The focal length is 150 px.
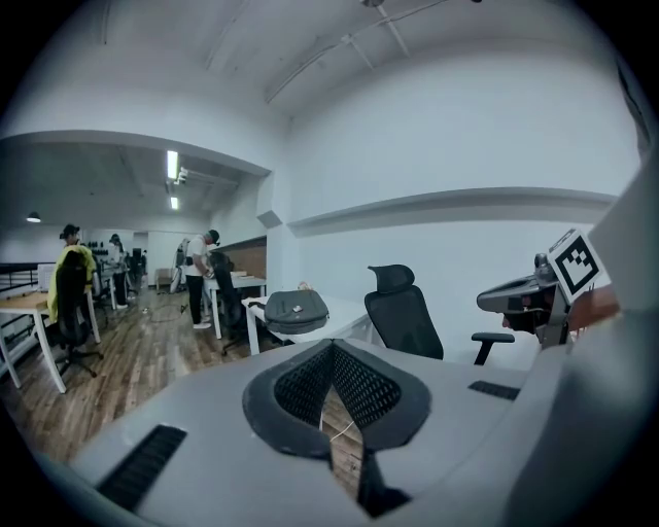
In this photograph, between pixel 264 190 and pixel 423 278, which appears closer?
pixel 423 278

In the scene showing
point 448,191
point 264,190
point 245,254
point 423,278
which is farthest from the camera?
point 245,254

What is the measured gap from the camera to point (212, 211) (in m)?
4.52

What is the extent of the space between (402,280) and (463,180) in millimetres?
689

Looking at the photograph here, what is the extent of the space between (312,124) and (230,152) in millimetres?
953

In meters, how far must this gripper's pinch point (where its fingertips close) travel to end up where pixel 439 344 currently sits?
0.98

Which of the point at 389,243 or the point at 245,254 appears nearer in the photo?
the point at 389,243

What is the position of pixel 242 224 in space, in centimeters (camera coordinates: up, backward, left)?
(73.2, -264.3, 165.3)

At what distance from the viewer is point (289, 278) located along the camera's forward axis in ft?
5.68

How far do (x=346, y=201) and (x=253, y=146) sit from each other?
1.28 metres

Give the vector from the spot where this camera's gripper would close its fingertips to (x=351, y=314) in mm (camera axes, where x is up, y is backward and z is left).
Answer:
(-233, -738, -110)

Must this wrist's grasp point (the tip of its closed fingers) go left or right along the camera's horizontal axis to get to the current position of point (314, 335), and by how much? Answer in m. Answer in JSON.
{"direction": "left", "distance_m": 0.075}

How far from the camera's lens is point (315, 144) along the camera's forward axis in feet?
4.50

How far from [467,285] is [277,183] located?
1950 mm

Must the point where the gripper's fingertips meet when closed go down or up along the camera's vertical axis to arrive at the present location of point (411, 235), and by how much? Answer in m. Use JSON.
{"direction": "up", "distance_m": 0.255}

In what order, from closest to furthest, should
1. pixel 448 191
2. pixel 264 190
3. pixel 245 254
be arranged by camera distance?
1. pixel 448 191
2. pixel 264 190
3. pixel 245 254

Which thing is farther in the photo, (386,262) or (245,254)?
(245,254)

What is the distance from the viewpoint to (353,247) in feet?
4.31

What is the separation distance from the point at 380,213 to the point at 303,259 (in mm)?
968

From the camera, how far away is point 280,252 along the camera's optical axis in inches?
66.45

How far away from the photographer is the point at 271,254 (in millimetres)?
1830

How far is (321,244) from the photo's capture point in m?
1.55

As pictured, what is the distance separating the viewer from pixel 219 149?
43.99 inches

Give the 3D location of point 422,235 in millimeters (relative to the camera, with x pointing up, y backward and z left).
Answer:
(196, -962, -628)

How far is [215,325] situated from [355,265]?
1.87 metres

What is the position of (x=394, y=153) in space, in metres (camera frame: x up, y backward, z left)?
(0.762, -0.898, -0.444)

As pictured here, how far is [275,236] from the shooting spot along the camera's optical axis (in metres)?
1.76
